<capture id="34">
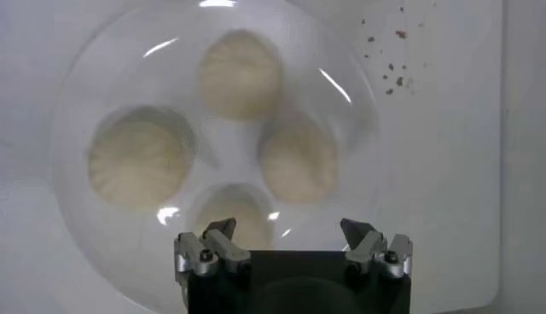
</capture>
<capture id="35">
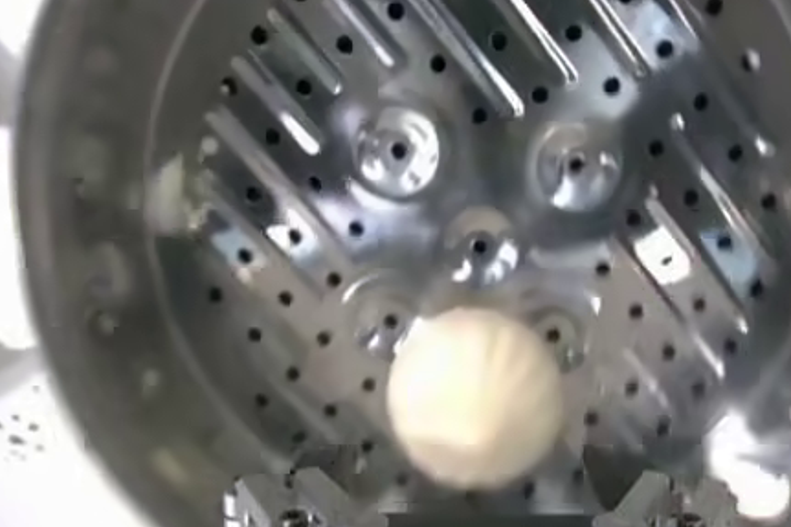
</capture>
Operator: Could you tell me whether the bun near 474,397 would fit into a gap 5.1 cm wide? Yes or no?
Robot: no
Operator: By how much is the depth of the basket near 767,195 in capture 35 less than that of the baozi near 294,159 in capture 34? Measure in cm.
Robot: 6.0
